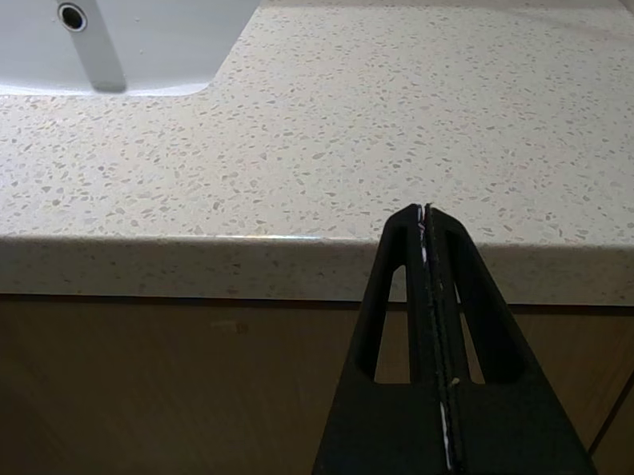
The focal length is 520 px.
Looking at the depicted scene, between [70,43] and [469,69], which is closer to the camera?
[469,69]

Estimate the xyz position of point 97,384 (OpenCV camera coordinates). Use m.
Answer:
(-0.108, 0.073, 0.271)

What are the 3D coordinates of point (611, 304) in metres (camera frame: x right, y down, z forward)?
(0.114, 0.026, 0.184)

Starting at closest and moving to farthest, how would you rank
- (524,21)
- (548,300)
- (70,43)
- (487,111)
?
(548,300), (487,111), (524,21), (70,43)

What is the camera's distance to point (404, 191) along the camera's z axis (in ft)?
0.67

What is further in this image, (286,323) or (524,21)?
(524,21)

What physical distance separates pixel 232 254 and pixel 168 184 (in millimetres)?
51

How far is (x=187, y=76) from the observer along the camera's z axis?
0.58 meters

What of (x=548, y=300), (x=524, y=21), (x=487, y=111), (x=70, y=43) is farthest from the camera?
(x=70, y=43)

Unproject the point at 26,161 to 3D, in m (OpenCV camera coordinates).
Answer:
(-0.128, -0.034, 0.246)

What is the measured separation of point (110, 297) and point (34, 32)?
48.3cm

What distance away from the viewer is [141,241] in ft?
0.65

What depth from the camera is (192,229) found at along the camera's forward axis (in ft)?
0.65

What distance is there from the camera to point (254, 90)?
289 mm

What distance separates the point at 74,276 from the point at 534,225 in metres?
0.18

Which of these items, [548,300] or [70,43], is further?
[70,43]

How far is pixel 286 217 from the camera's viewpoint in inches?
7.82

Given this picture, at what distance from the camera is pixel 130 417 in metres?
0.29

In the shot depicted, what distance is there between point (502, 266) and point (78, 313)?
17.8 cm

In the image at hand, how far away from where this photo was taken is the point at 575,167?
0.21 metres

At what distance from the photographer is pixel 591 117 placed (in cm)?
23.6

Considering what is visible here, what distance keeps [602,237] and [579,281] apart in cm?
1.9

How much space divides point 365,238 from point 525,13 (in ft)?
0.89
